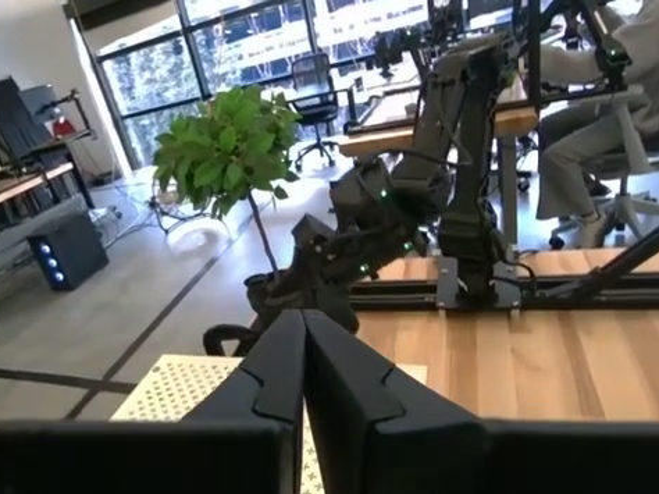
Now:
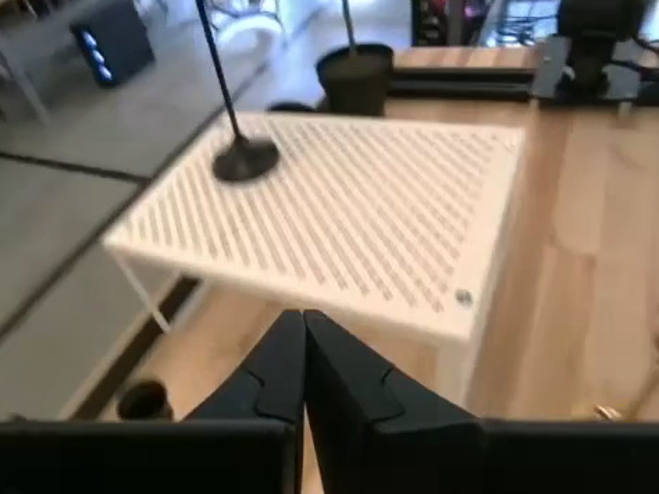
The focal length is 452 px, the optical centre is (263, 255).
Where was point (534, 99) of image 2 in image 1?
[441, 309]
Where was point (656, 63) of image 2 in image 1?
[527, 274]
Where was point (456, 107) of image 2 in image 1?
[377, 318]
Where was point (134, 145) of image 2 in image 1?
[84, 347]
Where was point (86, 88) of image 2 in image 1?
[38, 290]
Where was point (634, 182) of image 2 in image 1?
[539, 385]
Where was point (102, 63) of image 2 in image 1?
[55, 268]
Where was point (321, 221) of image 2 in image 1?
hidden
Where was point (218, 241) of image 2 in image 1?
out of view
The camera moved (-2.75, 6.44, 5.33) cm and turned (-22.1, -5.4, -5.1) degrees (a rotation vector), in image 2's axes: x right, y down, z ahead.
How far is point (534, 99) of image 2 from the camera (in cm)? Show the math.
In image 1: (441, 309)
Lens distortion: small
Corrected for the turn = (441, 309) rotated by (22.1, 5.4, 5.1) degrees = (500, 149)
Parallax in y = 149 − 99 = 50 px
Pixels from centre = 149 − 255 = -106 px
Depth = (focal length × move down − pixels from centre × move ahead) / parallax = (452 × 6.44 − (-106) × 5.33) / 50 = (2910.88 − (-564.98)) / 50 = 3475.86 / 50 = 69.5 cm
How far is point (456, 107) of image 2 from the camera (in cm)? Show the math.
In image 1: (377, 318)
Lens distortion: small
Corrected for the turn = (377, 318) rotated by (22.1, 5.4, 5.1) degrees = (428, 153)
Parallax in y = 153 − 107 = 46 px
Pixels from centre = 153 − 255 = -102 px
Depth = (focal length × move down − pixels from centre × move ahead) / parallax = (452 × 6.44 − (-102) × 5.33) / 46 = (2910.88 − (-543.66)) / 46 = 3454.54 / 46 = 75.1 cm
